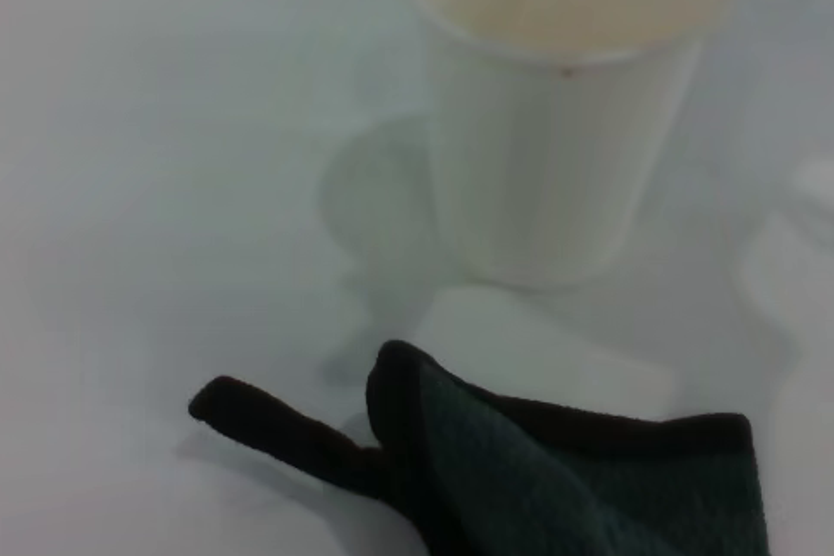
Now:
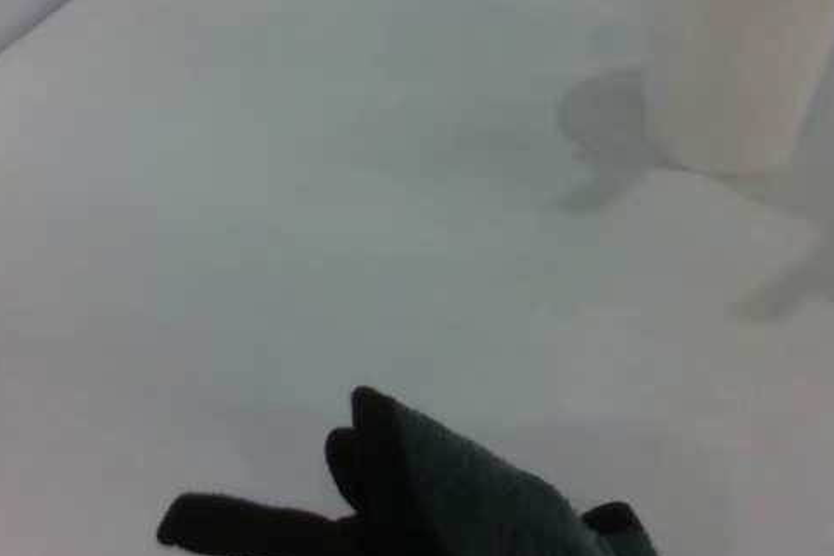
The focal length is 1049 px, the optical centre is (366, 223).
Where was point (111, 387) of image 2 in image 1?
out of view
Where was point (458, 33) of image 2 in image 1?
[181, 65]
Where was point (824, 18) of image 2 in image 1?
[661, 96]
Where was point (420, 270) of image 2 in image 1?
[120, 504]
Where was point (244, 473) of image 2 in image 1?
out of view
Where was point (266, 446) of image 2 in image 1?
out of view
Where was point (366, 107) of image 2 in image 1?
[50, 202]
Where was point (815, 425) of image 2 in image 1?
out of view
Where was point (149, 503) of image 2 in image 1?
out of view
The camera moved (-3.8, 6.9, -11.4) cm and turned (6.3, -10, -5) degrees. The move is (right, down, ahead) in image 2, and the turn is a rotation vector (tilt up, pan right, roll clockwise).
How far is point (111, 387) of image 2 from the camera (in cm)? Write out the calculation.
Match in image 1: out of view, so can't triangulate
Estimated depth: about 31.0 cm
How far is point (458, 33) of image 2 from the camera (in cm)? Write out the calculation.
Match in image 1: (181, 65)
Lens distortion: small
Without the rotation = (181, 65) rotated by (-6.3, 10, 5) degrees = (376, 176)
Disparity in y = 176 - 33 = 143 px
Pixels from centre = 176 - 223 = -47 px
Depth = (focal length * move down - pixels from centre * move ahead) / disparity = (1049 * 6.9 - (-47) * (-11.4)) / 143 = (7238.1 - 535.8) / 143 = 6702.3 / 143 = 46.9 cm
